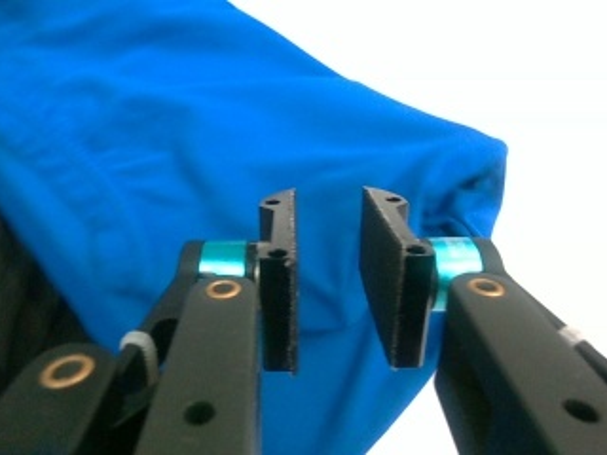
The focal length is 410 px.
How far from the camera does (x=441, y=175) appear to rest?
16.7 centimetres

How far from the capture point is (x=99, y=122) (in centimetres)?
19.0

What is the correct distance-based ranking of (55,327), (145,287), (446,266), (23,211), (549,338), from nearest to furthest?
(549,338) → (446,266) → (145,287) → (23,211) → (55,327)

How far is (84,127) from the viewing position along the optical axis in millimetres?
189

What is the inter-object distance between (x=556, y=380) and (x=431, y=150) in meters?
0.130

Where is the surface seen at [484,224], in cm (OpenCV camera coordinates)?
(7.2, -0.1, 16.7)

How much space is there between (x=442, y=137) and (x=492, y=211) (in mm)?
37

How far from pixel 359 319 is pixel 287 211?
73mm

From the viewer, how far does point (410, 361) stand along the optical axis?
0.089m

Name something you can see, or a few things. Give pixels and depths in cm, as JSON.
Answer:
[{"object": "blue garment", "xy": [124, 122], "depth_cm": 19.0}]

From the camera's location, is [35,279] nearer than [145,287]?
No

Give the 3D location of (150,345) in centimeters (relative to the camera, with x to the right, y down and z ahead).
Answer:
(-2.4, 1.8, 6.3)

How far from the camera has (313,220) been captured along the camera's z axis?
0.167 m

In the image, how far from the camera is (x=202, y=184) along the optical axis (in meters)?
0.174

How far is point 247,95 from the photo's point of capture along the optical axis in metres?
0.193

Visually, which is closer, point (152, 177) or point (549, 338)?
point (549, 338)

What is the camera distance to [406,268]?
0.081 meters

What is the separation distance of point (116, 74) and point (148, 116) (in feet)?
0.110
